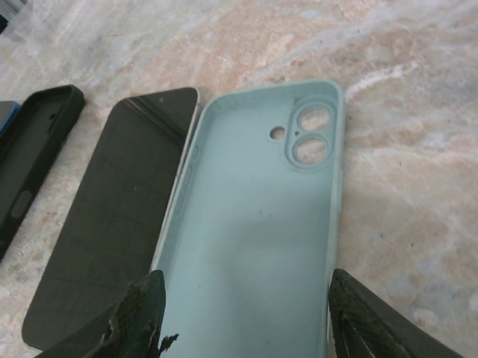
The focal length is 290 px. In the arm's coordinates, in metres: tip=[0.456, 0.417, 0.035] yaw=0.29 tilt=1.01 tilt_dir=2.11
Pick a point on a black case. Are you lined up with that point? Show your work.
Black case: at (33, 137)
Going straight down, the gripper lands at: (269, 295)
Gap right in the picture ≈ -0.181 m
Gap up in the picture ≈ 0.121 m
Picture right, in the arm's axes = (cos(yaw), sin(yaw)) = (cos(0.29), sin(0.29)) = (0.958, 0.286)
Picture up, in the arm's axes = (-sin(yaw), cos(yaw)) = (-0.286, 0.958)
Move = gap right × picture right + gap up × picture up = -0.181 × (0.958, 0.286) + 0.121 × (-0.286, 0.958) = (-0.208, 0.064) m
New position = tip + move = (0.456, 0.417) + (-0.208, 0.064) = (0.248, 0.481) m
Length of the move = √((-0.208)² + 0.064²) = 0.218 m
Lined up (within 0.02 m)? 0.218 ≥ 0.02, so no
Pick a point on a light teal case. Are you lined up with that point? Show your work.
Light teal case: at (246, 250)
Going straight down, the gripper lands at: (269, 295)
Gap right in the picture ≈ -0.009 m
Gap up in the picture ≈ 0.018 m
Picture right, in the arm's axes = (cos(yaw), sin(yaw)) = (cos(0.29), sin(0.29)) = (0.958, 0.286)
Picture up, in the arm's axes = (-sin(yaw), cos(yaw)) = (-0.286, 0.958)
Move = gap right × picture right + gap up × picture up = -0.009 × (0.958, 0.286) + 0.018 × (-0.286, 0.958) = (-0.014, 0.015) m
New position = tip + move = (0.456, 0.417) + (-0.014, 0.015) = (0.442, 0.432) m
Length of the move = √((-0.014)² + 0.015²) = 0.021 m
Lined up (within 0.02 m)? 0.021 ≥ 0.02, so no
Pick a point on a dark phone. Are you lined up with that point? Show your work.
Dark phone: at (103, 251)
Going straight down, the gripper lands at: (269, 295)
Gap right in the picture ≈ -0.080 m
Gap up in the picture ≈ 0.022 m
Picture right, in the arm's axes = (cos(yaw), sin(yaw)) = (cos(0.29), sin(0.29)) = (0.958, 0.286)
Picture up, in the arm's axes = (-sin(yaw), cos(yaw)) = (-0.286, 0.958)
Move = gap right × picture right + gap up × picture up = -0.080 × (0.958, 0.286) + 0.022 × (-0.286, 0.958) = (-0.083, -0.002) m
New position = tip + move = (0.456, 0.417) + (-0.083, -0.002) = (0.373, 0.415) m
Length of the move = √((-0.083)² + (-0.002)²) = 0.083 m
Lined up (within 0.02 m)? 0.083 ≥ 0.02, so no
